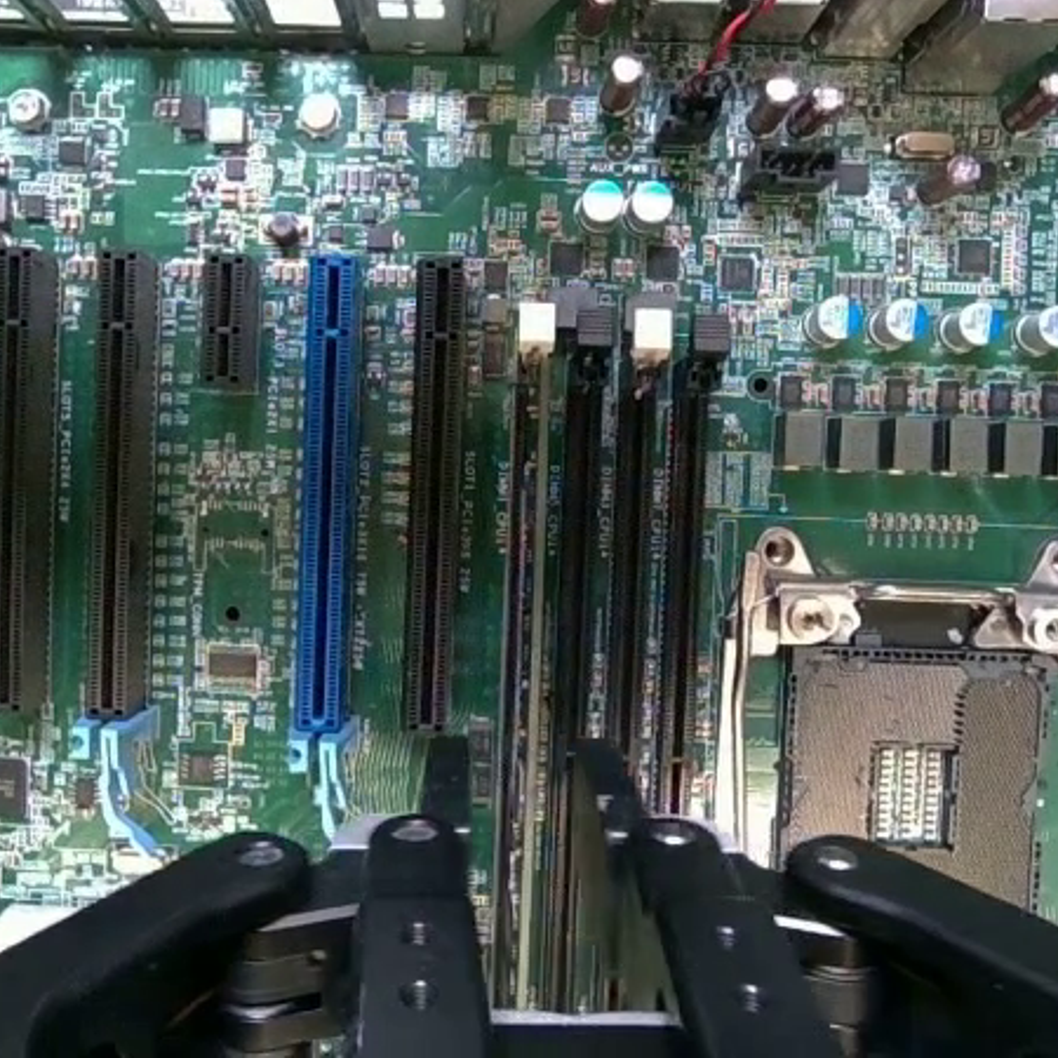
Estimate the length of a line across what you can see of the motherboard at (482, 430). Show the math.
Physical size ≈ 18.4 cm
Endpoints: (476, 57), (491, 986)
Size in pixels = sqrt((491 - 476)^2 + (986 - 57)^2) = 929 px
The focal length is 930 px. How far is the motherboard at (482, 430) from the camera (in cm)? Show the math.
Depth = focal length * physical size / size in pixels = 930 * 18.4 / 929 = 18.4 cm
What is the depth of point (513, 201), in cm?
18.2
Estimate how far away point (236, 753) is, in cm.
18.6
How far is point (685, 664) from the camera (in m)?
0.179
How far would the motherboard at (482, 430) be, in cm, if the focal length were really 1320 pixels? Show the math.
Depth = focal length * physical size / size in pixels = 1320 * 18.4 / 929 = 26.1 cm
